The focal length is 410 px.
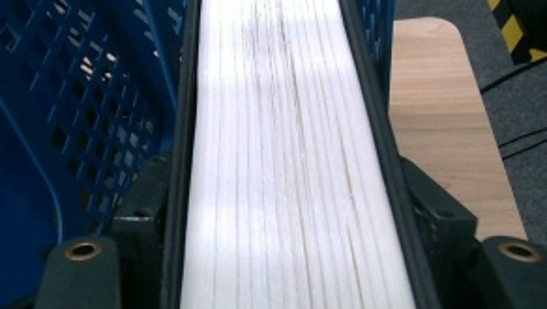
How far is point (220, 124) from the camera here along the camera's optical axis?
0.288 feet

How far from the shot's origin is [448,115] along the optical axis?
0.331m

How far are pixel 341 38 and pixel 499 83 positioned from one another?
1.156 metres

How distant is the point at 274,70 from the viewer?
3.80 inches

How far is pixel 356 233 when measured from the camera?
0.074 metres

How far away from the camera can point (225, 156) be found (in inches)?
3.26

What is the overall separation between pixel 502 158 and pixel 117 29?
3.155ft

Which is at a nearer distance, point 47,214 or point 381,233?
point 381,233

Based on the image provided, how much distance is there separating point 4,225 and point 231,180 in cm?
19.6

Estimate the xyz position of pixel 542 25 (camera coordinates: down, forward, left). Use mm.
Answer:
(-350, 1158, -723)

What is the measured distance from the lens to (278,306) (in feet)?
0.217

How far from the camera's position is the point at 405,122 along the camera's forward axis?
33.2 cm

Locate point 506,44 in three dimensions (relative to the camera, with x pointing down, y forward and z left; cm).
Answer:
(-30.4, 117.0, -63.7)

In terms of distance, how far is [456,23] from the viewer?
123.4 centimetres

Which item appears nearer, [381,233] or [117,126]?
[381,233]

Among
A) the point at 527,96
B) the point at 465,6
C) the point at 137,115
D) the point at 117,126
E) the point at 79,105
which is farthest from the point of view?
the point at 465,6

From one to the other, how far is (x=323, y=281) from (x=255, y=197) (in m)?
0.020

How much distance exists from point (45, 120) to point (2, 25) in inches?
1.93

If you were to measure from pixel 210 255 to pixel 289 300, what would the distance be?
1.5 centimetres

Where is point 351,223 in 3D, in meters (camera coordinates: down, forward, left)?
(0.012, 0.075, -0.014)

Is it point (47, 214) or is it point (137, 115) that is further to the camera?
point (137, 115)

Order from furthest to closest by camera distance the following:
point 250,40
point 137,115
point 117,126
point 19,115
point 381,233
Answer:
point 137,115
point 117,126
point 19,115
point 250,40
point 381,233

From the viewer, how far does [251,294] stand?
0.220ft
